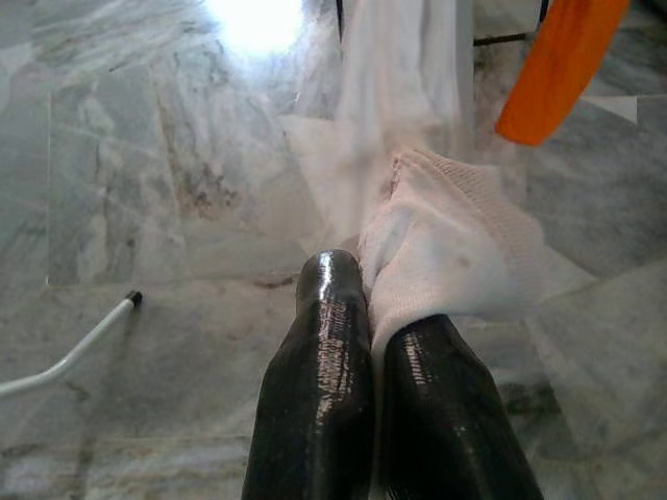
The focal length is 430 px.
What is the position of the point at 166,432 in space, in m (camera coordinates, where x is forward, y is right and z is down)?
(0.698, -0.287, 0.304)

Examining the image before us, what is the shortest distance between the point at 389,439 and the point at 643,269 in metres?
0.98

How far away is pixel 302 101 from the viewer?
1.10 metres

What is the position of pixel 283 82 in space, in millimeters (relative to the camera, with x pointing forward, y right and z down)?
(1149, -149, -459)

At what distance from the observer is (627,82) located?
105.6cm

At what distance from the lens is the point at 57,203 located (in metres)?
0.98

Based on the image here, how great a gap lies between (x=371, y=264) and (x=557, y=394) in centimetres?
76.2

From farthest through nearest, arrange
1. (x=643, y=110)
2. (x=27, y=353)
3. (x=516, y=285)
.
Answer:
(x=643, y=110) > (x=27, y=353) > (x=516, y=285)

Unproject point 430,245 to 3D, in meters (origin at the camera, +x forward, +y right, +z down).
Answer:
(0.078, 0.017, -0.001)

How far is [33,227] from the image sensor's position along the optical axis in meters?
0.95

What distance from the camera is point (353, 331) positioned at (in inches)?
2.48

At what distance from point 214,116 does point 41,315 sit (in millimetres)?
611

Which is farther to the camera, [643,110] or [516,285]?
[643,110]

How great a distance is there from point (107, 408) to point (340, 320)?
0.82m

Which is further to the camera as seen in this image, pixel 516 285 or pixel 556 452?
pixel 556 452

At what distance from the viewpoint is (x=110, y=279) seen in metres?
0.86

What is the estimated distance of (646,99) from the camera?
1022 millimetres

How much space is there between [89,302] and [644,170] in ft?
3.97

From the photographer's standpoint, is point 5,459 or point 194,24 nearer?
point 5,459

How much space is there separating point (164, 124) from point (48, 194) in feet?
1.06

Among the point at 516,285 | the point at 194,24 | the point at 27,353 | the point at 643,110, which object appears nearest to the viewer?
the point at 516,285

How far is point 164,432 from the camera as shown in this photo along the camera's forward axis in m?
0.70

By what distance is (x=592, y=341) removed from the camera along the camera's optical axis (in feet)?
2.50
